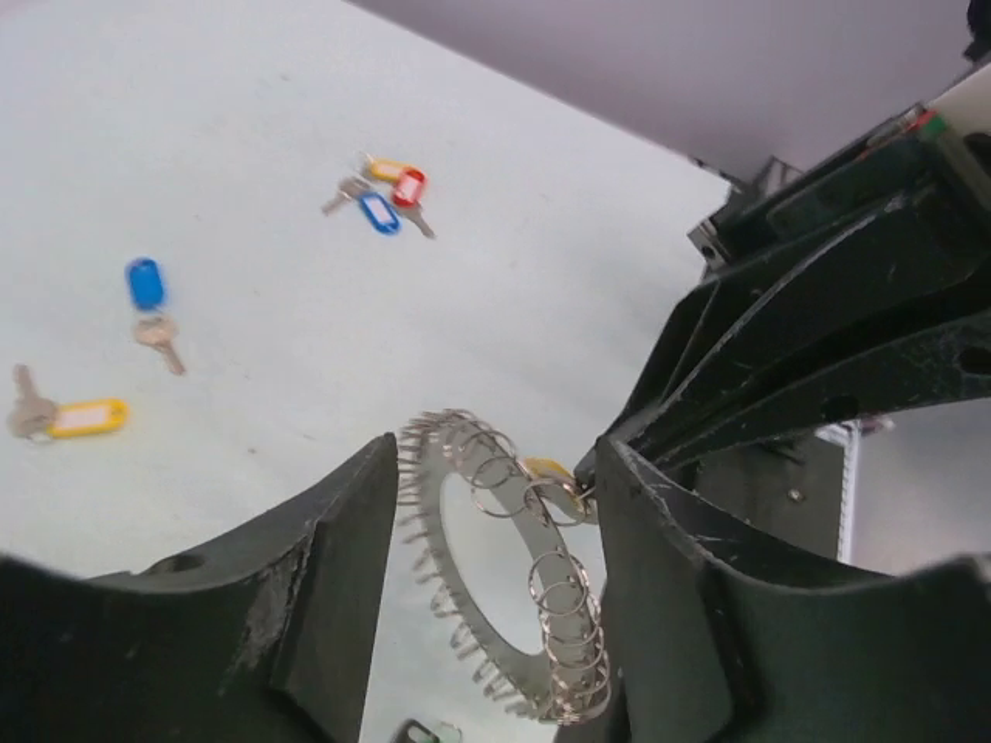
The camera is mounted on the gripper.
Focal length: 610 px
A tool is carried from the blue-tagged key near (380,212) straight over to the yellow-tagged key near (101,417). Does it head right or left in the picture?

left

Sweeping a sheet leftward across the whole view, which ends up covered last: the yellow-tagged key near (101,417) or the blue-tagged key near (380,212)?

the yellow-tagged key

